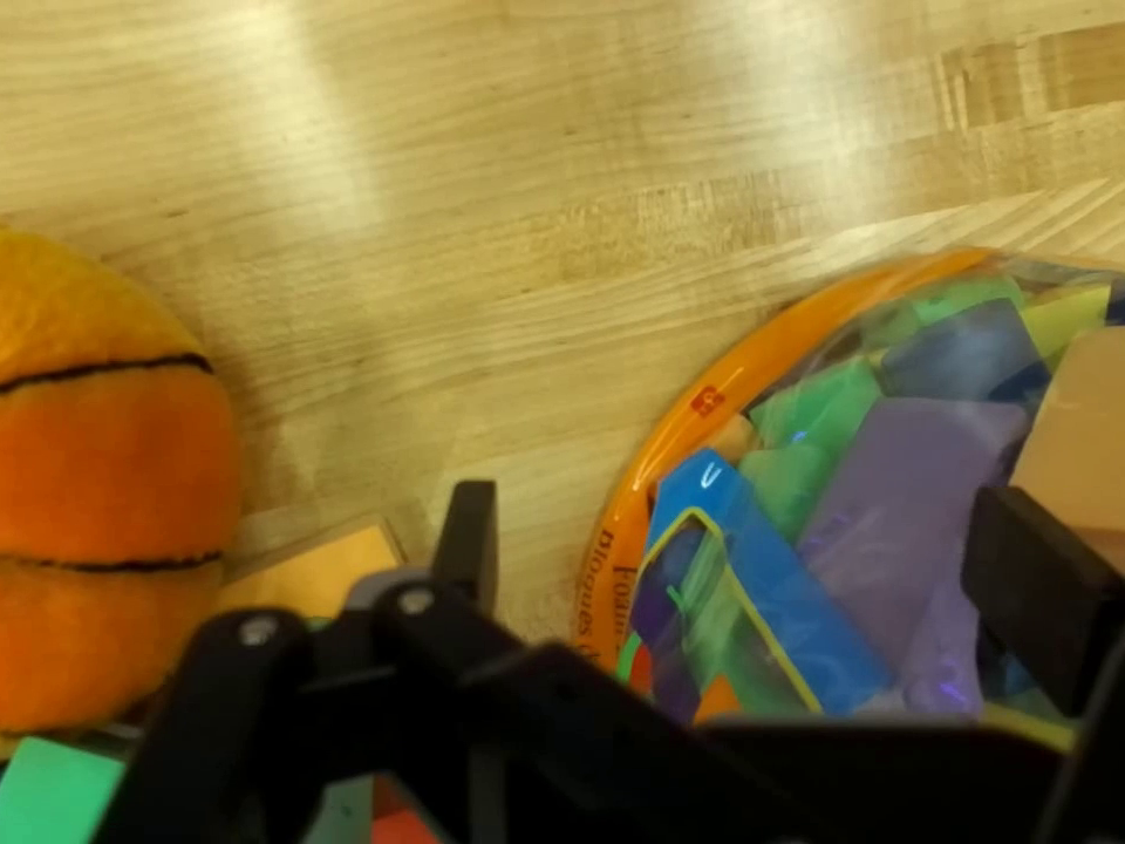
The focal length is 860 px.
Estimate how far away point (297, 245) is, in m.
0.273
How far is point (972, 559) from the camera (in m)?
0.158
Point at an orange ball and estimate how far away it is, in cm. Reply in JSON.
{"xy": [25, 468], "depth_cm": 17.7}
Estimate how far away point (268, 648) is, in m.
0.101
